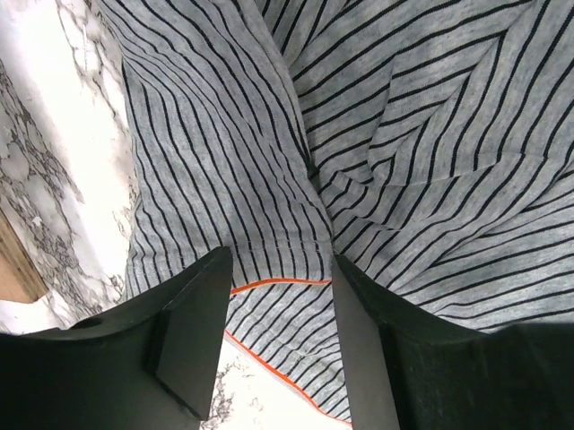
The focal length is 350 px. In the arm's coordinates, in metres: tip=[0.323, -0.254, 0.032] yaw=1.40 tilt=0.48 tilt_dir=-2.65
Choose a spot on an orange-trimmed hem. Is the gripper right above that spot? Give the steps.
Orange-trimmed hem: pixel (267, 366)
Where the gripper would land: (281, 252)
Gap right in the picture ≈ -0.014 m
Gap up in the picture ≈ -0.095 m
Picture right, in the arm's axes = (cos(yaw), sin(yaw)) = (cos(1.40), sin(1.40)) = (0.170, 0.985)
Picture up, in the arm's axes = (-sin(yaw), cos(yaw)) = (-0.985, 0.170)
Move = gap right × picture right + gap up × picture up = -0.014 × (0.170, 0.985) + (-0.095) × (-0.985, 0.170) = (0.091, -0.030) m
Goal = tip + move = (0.323, -0.254) + (0.091, -0.030) = (0.414, -0.284) m
Length of the move = √(0.091² + (-0.030)²) = 0.096 m
Lined up (within 0.02 m)? 0.096 ≥ 0.02, so no
